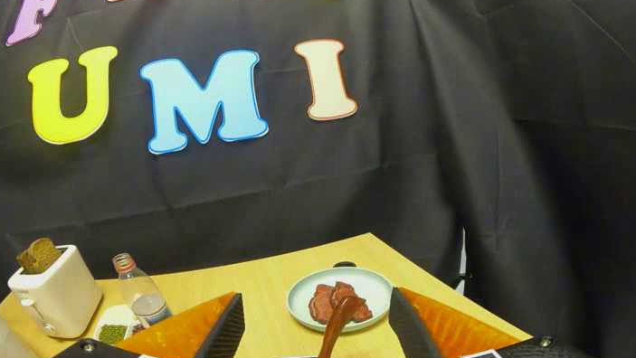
In this image, the depth of the spot at pixel x=481, y=170 is roughly 756 mm.
The distance between the camera and the spot at pixel x=228, y=154 comes out to 823 mm.
Measured from the camera, the farther of the spot at pixel x=270, y=284 and the spot at pixel x=185, y=57 is the spot at pixel x=185, y=57.
Seen from the camera, the spot at pixel x=434, y=171 lies at a depth of 887 mm.
The camera sees the spot at pixel x=147, y=352 at a depth of 75 mm.
